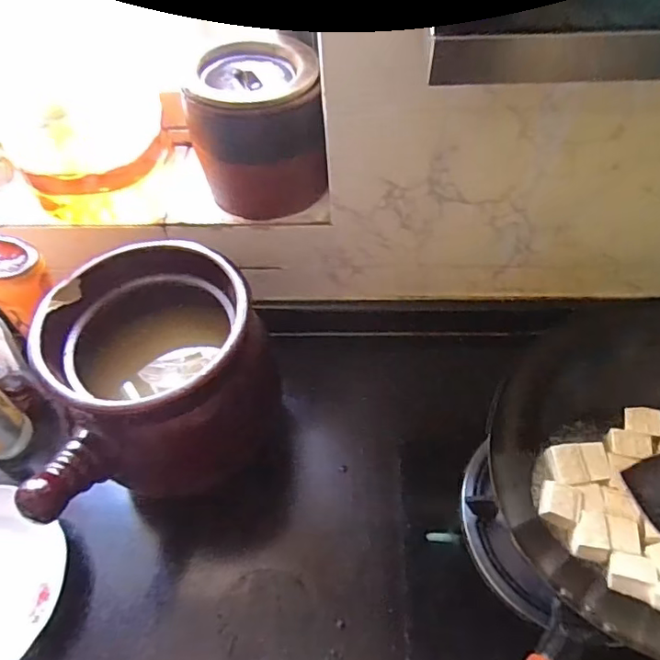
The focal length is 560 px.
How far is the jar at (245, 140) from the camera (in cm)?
58.9
